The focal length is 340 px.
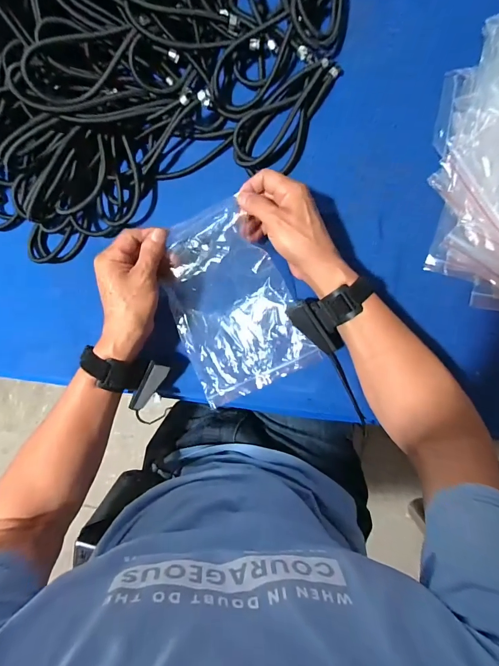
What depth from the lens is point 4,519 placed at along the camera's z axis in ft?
1.067

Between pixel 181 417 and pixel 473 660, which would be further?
pixel 181 417

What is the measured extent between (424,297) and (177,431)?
42.7 centimetres

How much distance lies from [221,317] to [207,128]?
10.41 inches

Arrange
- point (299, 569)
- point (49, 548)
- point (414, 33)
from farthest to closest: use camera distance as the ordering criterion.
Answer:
point (414, 33)
point (49, 548)
point (299, 569)

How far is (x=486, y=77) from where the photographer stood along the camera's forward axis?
0.384m

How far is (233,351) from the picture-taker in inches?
17.47

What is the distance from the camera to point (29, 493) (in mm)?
337

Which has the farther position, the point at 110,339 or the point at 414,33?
the point at 414,33

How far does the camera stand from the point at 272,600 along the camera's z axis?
0.248 meters

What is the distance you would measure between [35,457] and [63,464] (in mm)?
28

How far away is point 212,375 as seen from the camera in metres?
0.443

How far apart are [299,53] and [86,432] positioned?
1.736 ft

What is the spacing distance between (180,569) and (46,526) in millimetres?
175

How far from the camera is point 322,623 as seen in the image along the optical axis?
0.744 ft

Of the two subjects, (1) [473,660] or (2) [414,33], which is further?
(2) [414,33]

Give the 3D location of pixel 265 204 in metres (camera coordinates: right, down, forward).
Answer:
(0.017, -0.136, 0.362)

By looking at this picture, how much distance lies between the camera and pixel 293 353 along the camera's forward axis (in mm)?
430

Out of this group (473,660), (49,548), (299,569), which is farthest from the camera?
(49,548)

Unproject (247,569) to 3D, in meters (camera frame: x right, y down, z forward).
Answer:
(-0.001, 0.190, 0.276)

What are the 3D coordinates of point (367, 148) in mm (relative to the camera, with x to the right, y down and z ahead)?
(157, -244, 454)

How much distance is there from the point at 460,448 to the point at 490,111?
1.171 ft

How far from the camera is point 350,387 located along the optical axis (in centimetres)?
42.2
